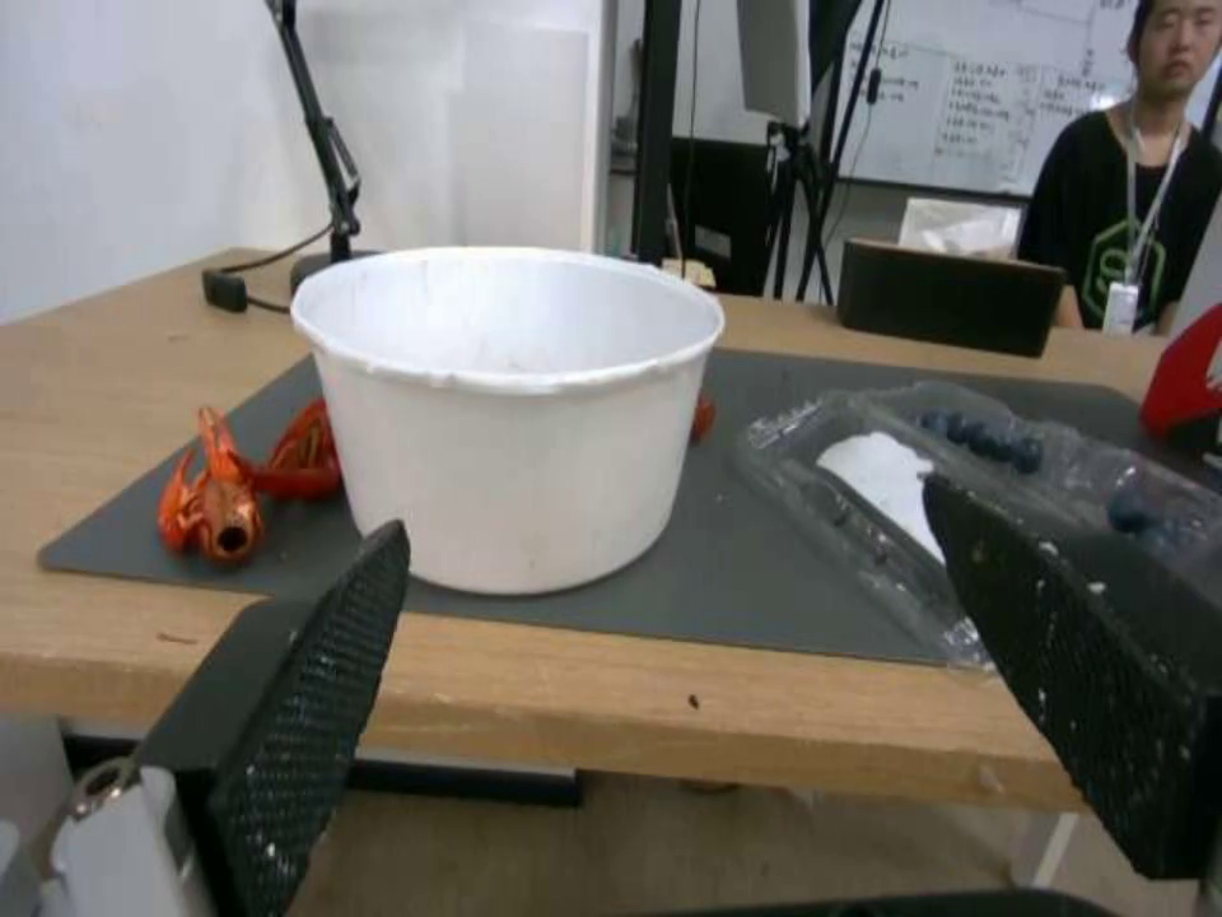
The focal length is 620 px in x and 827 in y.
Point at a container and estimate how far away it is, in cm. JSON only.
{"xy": [511, 390], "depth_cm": 23.8}
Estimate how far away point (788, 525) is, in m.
0.37
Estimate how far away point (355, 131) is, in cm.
79.9
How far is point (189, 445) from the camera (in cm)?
40.0
